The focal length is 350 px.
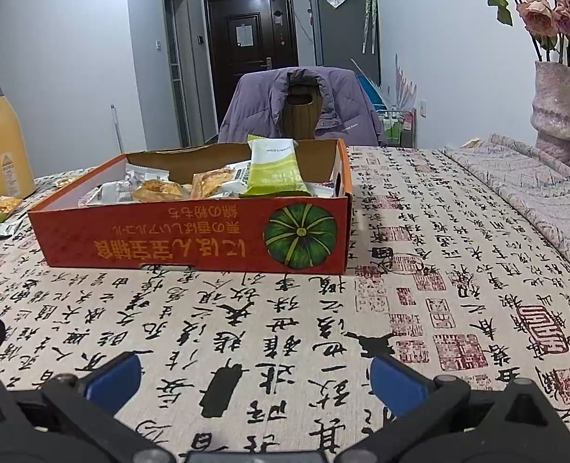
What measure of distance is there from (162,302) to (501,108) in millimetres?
1184

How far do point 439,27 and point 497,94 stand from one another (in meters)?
0.63

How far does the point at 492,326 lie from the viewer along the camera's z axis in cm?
22.4

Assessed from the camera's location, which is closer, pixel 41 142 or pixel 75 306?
pixel 75 306

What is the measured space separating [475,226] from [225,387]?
33.5 cm

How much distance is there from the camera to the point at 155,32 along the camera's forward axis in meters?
2.81

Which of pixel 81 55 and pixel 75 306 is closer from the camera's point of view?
pixel 75 306

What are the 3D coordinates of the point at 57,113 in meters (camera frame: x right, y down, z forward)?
(-2.001, -1.138, 2.570)

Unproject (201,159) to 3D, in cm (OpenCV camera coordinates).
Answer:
(-11.9, -10.6, 49.8)

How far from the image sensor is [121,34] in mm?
2327

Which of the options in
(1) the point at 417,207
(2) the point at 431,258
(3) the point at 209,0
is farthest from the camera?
(3) the point at 209,0

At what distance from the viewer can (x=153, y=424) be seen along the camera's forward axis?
0.17m

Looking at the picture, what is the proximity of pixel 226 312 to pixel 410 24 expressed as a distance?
2.19m

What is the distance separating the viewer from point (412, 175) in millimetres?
554

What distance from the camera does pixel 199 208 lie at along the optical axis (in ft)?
0.91

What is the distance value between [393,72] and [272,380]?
2.68 meters

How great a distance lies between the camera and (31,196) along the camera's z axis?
2.067 ft

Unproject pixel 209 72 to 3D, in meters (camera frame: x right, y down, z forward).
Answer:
(-0.984, -2.194, 4.410)

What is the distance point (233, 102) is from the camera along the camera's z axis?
4.216 ft

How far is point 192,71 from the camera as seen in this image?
12.554 ft

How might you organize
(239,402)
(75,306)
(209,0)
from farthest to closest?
(209,0)
(75,306)
(239,402)

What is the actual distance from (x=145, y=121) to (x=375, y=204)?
9.105 ft
